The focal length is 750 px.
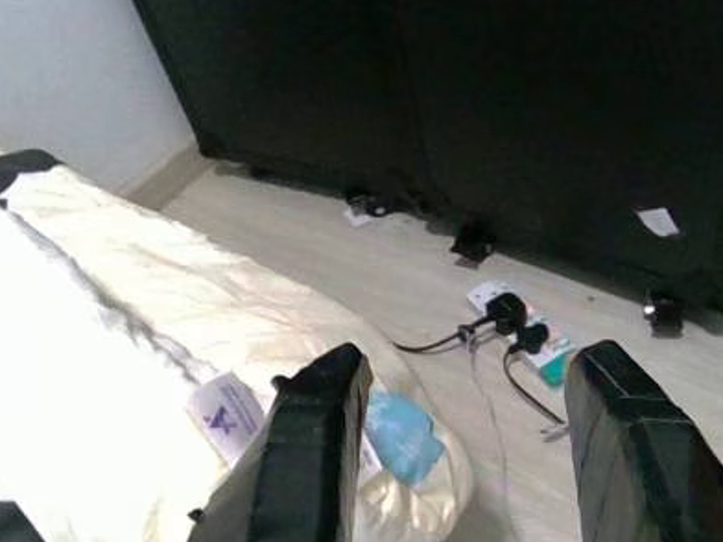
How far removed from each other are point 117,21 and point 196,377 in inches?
35.85

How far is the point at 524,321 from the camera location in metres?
0.992

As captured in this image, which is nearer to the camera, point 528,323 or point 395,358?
point 395,358

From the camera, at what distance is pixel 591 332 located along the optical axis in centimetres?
98.4

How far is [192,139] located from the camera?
1.319 meters

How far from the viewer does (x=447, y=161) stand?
3.240 feet

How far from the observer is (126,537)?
33.4 cm

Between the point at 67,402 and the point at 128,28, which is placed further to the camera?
the point at 128,28

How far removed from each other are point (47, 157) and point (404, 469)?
42.6cm

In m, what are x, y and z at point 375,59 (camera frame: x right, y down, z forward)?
(0.018, -0.260, 0.924)

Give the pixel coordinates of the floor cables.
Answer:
(533, 338)

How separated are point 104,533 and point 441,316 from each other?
0.757 m

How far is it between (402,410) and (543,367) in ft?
1.677

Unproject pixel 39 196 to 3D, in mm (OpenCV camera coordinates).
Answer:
(-257, -60, 607)

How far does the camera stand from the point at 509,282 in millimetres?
1069

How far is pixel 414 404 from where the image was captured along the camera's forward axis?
0.502 m

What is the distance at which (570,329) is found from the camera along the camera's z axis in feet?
3.271

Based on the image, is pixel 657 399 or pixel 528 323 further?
pixel 528 323
